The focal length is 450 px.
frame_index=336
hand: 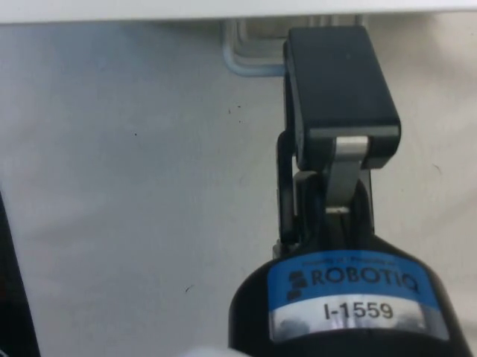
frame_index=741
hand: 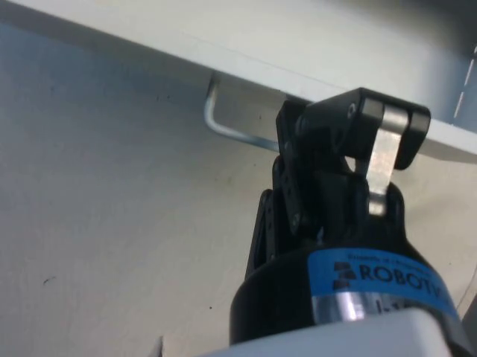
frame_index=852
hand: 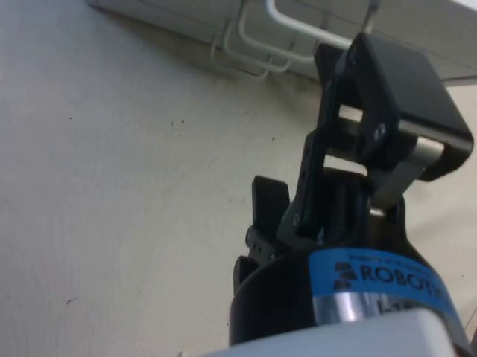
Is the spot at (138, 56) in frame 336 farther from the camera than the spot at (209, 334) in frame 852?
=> No
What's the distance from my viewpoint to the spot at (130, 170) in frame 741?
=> 0.546m
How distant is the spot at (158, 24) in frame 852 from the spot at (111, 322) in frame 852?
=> 0.365m
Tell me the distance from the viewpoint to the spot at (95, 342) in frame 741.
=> 0.560m
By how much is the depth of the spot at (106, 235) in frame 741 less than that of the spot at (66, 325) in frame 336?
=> 0.099m
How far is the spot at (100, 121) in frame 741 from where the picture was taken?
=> 0.533m
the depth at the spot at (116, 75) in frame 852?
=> 0.534m
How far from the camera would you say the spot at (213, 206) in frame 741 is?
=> 0.572m
